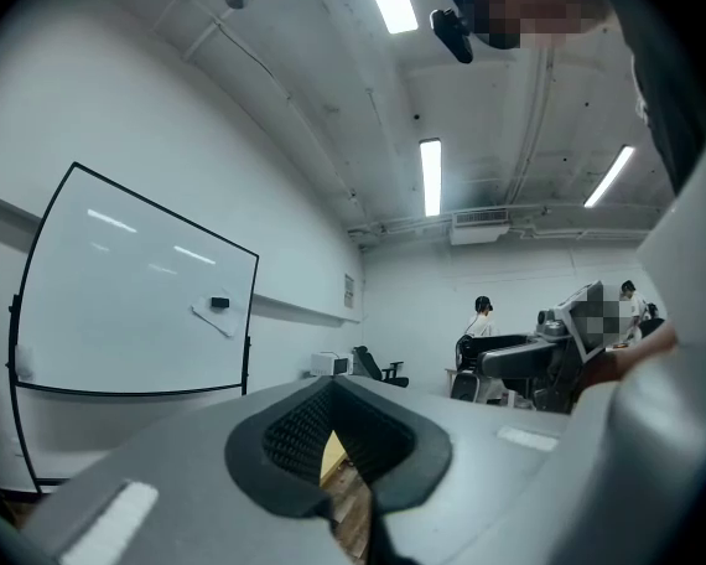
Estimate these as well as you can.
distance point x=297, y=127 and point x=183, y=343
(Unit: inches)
about 84.2 in
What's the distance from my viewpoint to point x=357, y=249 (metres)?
about 3.934 m
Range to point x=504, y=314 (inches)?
about 114.5 in
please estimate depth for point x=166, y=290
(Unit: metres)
about 0.642 m
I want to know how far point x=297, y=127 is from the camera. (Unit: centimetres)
about 157.0 cm
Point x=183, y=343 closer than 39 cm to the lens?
no
